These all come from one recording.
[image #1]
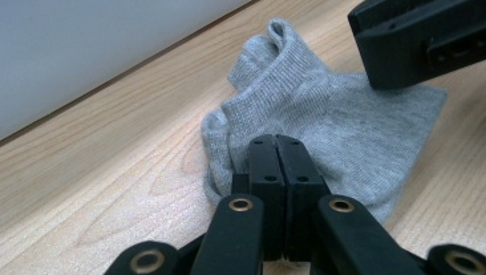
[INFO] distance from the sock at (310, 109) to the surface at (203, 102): 2.3 in
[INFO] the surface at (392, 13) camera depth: 4.4 in
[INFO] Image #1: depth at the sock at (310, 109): 4.5 in
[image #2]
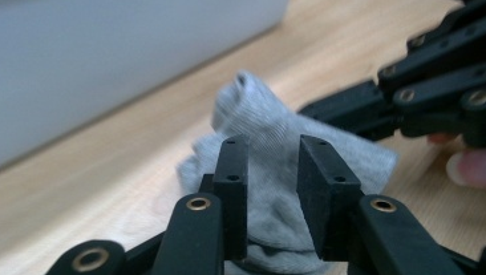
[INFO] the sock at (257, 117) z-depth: 4.2 in
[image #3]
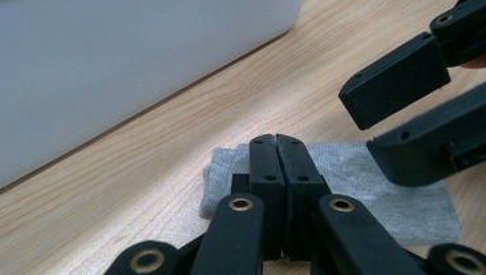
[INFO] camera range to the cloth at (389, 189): 4.2 in
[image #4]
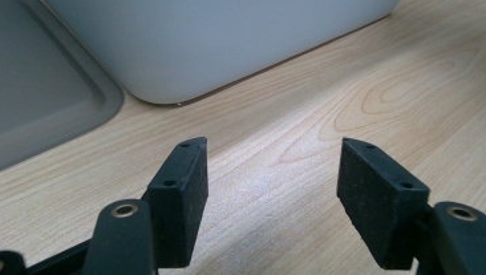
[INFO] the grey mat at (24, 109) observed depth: 6.4 in
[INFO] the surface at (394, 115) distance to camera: 7.5 in
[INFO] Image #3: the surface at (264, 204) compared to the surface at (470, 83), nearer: The surface at (264, 204)
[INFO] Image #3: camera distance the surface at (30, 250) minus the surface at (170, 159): -1.3 in
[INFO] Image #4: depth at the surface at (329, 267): 4.7 in
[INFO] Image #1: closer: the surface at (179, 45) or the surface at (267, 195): The surface at (267, 195)
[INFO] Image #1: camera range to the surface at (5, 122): 5.0 in
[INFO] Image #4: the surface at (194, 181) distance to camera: 3.2 in
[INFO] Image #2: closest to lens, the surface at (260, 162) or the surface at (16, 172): The surface at (260, 162)
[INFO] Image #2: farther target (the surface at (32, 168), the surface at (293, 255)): The surface at (32, 168)
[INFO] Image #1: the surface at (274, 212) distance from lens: 2.9 in
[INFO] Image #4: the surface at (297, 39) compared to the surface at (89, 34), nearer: The surface at (89, 34)
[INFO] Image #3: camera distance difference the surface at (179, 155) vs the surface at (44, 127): 0.9 in
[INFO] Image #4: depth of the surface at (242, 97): 7.5 in
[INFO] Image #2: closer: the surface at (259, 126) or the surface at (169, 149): The surface at (259, 126)
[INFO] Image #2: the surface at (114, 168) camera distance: 5.9 in
